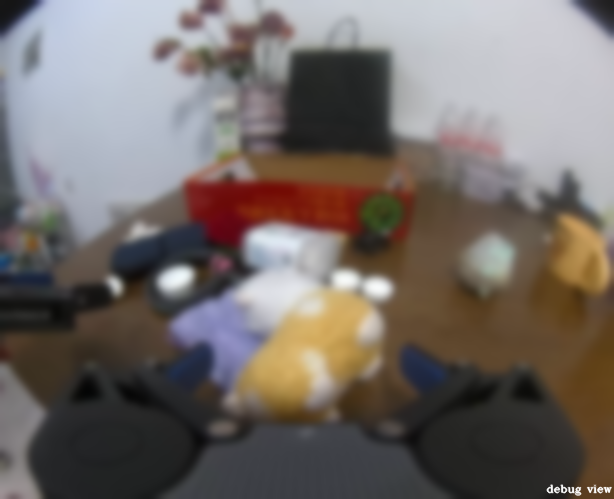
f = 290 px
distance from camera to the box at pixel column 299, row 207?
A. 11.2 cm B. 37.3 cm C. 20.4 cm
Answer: B
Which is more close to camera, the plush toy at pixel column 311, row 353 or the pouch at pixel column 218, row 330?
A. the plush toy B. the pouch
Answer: A
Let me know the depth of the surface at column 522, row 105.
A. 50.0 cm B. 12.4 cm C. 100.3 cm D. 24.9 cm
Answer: A
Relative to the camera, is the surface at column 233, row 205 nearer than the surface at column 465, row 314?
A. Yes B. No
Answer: B
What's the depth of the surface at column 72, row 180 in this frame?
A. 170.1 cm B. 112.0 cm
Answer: B
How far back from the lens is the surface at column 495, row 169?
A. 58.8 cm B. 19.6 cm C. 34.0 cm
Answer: A
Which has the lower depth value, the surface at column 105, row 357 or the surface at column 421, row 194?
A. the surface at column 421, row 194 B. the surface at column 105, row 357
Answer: B
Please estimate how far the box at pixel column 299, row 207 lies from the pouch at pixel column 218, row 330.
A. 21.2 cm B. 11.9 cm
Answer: A
